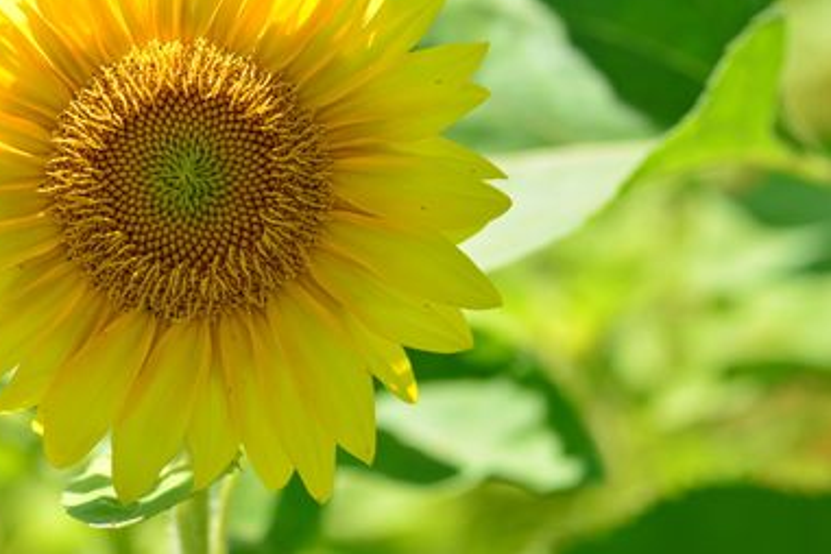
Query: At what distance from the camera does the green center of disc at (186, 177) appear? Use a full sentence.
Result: The green center of disc at (186, 177) appears at a camera distance of 0.612 m.
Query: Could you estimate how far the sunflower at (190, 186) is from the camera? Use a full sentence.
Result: The z-distance from the camera to the sunflower at (190, 186) is 0.612 m.
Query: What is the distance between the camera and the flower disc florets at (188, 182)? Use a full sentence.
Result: Relative to the camera, the flower disc florets at (188, 182) sit at a depth of 0.612 m.
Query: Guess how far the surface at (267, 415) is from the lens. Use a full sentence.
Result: Seen from the camera, the surface at (267, 415) lies at a depth of 0.582 m.
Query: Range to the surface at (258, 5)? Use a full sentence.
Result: From the lens, the surface at (258, 5) is about 0.592 m away.
